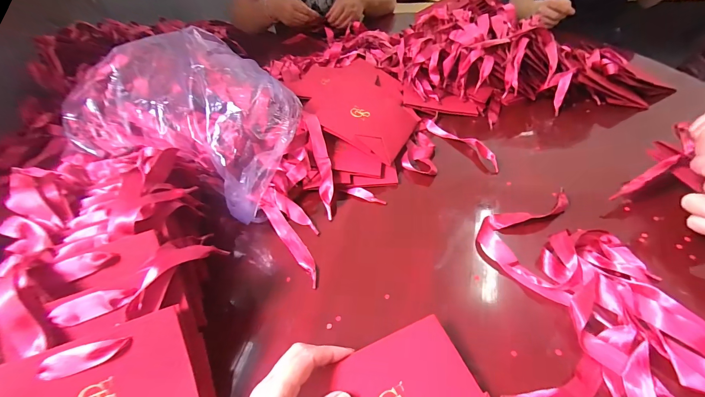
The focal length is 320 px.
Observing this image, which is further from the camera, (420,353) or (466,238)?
(466,238)

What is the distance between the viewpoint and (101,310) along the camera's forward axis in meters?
0.273

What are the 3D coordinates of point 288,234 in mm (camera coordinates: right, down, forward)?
(-84, 47, 420)

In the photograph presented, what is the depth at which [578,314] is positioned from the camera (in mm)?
296

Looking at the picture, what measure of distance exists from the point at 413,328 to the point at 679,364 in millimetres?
224

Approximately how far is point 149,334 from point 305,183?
265 mm

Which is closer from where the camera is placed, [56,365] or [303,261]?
[56,365]

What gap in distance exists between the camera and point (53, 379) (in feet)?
0.805

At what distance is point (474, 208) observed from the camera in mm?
430

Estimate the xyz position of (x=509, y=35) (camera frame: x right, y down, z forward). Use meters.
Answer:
(0.296, -0.306, 0.602)

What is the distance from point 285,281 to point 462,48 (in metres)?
0.512

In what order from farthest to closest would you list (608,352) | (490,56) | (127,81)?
(490,56) → (127,81) → (608,352)

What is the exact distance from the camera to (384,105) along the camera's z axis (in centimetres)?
54.9

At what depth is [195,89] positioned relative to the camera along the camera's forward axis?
382mm

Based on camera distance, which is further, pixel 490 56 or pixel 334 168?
pixel 490 56

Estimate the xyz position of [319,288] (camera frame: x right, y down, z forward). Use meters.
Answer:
(-0.037, 0.102, 0.362)

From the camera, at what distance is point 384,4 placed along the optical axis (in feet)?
3.371

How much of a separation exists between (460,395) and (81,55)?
88.3 centimetres

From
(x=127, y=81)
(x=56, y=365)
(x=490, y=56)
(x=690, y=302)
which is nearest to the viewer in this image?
(x=56, y=365)

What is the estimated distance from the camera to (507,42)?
581 millimetres

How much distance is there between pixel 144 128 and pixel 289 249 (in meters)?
0.251

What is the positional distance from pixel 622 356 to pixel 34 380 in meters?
0.480

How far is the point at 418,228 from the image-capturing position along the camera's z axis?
0.412m
